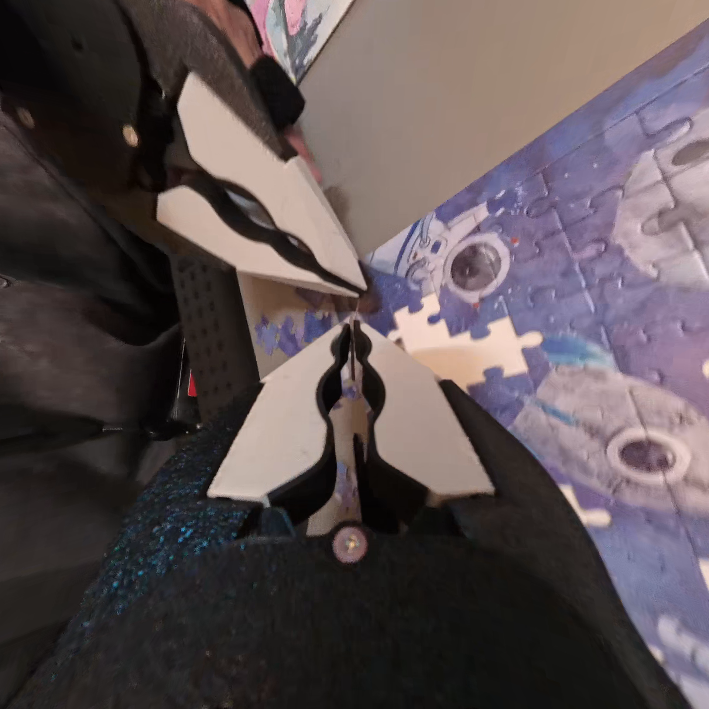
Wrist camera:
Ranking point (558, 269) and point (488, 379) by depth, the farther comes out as point (488, 379).
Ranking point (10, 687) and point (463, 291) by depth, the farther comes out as point (10, 687).
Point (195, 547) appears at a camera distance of 5.5 cm.
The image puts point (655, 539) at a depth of 11.8 cm.
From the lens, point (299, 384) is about 9.4 cm away.
